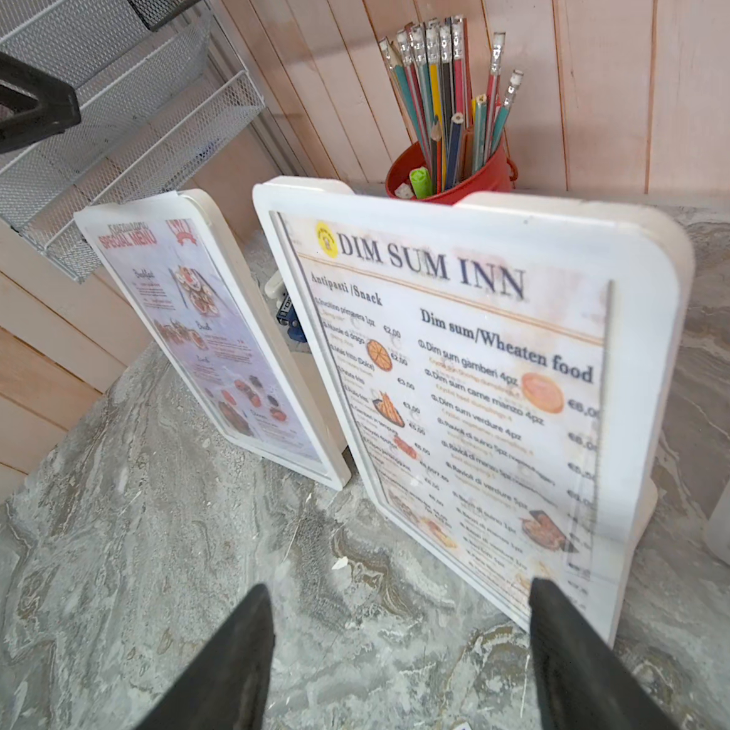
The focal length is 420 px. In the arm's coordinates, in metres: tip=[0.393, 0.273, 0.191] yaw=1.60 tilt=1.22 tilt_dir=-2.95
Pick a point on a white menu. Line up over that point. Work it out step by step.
White menu: pixel (466, 386)
Spot straight below the gripper: (545, 695)
Offset right in the picture ≈ 0.014 m (measured in the arm's xy plane; from this camera angle, the point appears left of the landing spot)
Offset up in the picture ≈ 0.070 m
Picture right, in the arm's axes = (cos(yaw), sin(yaw)) = (cos(1.60), sin(1.60)) = (-0.029, 1.000)
Picture up, in the arm's axes = (-sin(yaw), cos(yaw)) = (-1.000, -0.029)
Move = offset right * picture right + offset up * picture up = 0.014 * (-0.029, 1.000) + 0.070 * (-1.000, -0.029) = (-0.070, 0.012) m
Goal = tip + move = (0.393, 0.273) + (-0.070, 0.012) = (0.323, 0.285) m
Length of the move = sqrt((-0.070)^2 + 0.012^2) = 0.071 m
Already lined up (within 0.02 m)? 0.071 >= 0.02, so no
